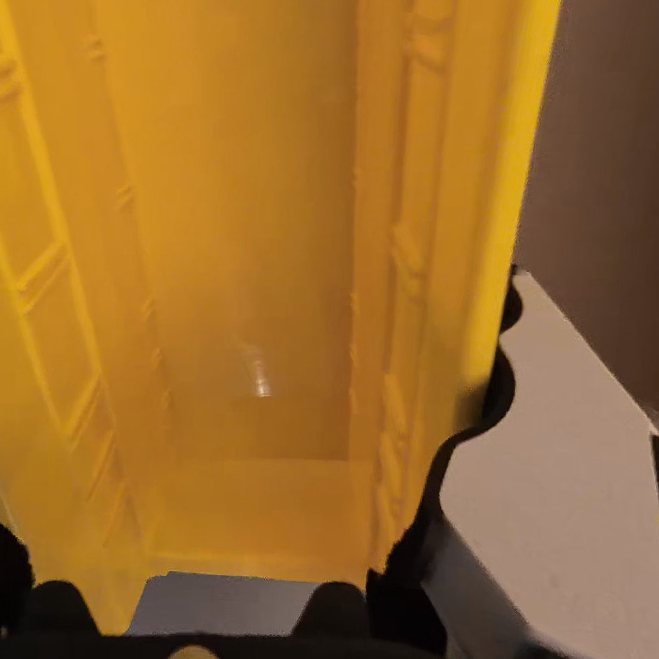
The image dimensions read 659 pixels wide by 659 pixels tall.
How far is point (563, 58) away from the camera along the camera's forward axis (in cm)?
16.9

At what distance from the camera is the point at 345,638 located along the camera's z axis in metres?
0.057

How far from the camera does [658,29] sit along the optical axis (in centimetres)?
16.8

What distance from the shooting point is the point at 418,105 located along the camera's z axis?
0.374ft

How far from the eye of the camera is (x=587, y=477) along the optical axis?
8.4 centimetres

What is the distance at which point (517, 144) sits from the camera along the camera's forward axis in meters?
0.087

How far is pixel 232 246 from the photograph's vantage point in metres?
0.190
